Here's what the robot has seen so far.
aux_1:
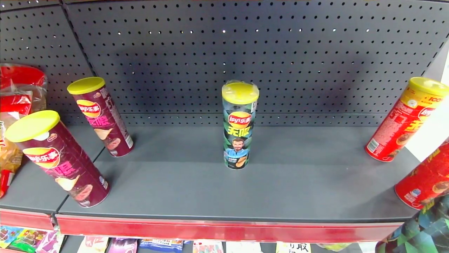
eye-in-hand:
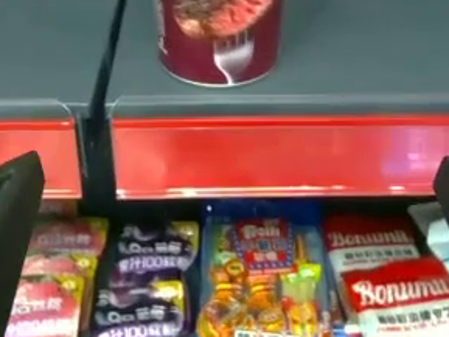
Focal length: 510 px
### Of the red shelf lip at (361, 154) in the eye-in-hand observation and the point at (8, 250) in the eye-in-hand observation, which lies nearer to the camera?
It looks like the point at (8, 250) in the eye-in-hand observation is nearer.

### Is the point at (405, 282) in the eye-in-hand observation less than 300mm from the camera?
Nope.

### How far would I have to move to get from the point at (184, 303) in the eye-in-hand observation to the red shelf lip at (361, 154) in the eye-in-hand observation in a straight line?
Somewhere around 405mm.

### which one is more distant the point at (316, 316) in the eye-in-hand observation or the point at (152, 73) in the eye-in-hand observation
I think the point at (316, 316) in the eye-in-hand observation.

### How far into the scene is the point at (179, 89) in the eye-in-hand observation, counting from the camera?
Looks like 257mm.

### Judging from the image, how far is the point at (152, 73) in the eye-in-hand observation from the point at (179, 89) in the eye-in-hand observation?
Around 21mm, point to point.

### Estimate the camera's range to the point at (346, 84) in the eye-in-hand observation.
About 263mm.

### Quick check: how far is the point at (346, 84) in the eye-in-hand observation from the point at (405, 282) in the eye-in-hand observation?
That's roughly 408mm.

